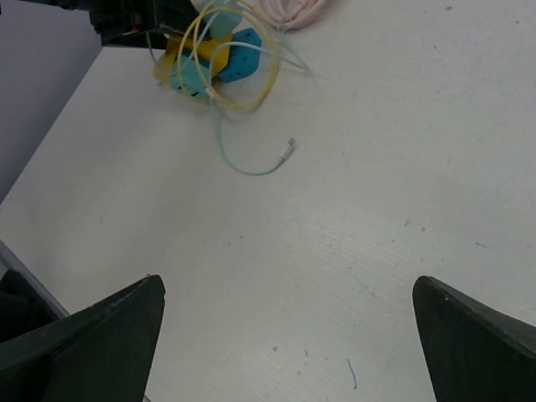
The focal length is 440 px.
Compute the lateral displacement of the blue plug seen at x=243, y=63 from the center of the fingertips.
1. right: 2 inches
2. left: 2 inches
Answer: 2.
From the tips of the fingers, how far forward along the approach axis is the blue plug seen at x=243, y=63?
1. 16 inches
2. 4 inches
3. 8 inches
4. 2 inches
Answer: 1.
